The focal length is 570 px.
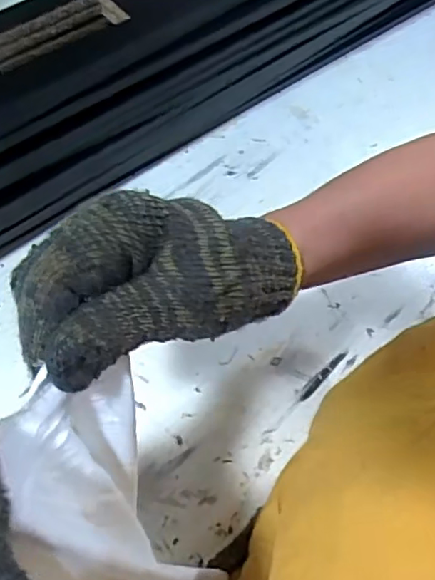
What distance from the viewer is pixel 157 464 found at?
0.451 meters

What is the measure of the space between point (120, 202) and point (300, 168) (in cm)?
41.5

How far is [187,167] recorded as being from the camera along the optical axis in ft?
1.917

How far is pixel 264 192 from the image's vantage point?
0.586m

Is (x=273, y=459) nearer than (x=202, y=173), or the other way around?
(x=273, y=459)

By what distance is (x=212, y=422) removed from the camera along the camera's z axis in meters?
0.471

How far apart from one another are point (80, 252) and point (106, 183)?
1.141ft

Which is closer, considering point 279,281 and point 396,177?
point 279,281

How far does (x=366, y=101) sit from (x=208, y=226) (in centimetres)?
51.9

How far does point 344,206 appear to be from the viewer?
312mm

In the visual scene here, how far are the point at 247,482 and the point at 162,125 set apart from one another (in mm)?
323

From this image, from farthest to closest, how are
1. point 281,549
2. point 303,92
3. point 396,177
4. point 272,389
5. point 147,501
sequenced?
1. point 303,92
2. point 272,389
3. point 147,501
4. point 396,177
5. point 281,549

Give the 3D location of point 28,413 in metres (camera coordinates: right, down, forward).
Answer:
(-0.067, 0.044, 0.203)

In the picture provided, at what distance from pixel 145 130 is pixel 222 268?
1.089 ft

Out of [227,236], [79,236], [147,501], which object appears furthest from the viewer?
[147,501]

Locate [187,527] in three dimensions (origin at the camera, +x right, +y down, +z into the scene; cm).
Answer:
(-2.3, 17.1, 43.5)

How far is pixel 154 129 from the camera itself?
0.531 m

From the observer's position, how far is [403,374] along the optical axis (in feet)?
0.927

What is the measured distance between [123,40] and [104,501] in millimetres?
344

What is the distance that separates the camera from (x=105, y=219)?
0.219 meters

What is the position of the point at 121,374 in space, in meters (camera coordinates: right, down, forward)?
(-0.039, 0.034, 0.235)

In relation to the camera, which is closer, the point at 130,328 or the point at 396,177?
the point at 130,328

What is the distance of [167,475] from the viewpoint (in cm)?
44.8
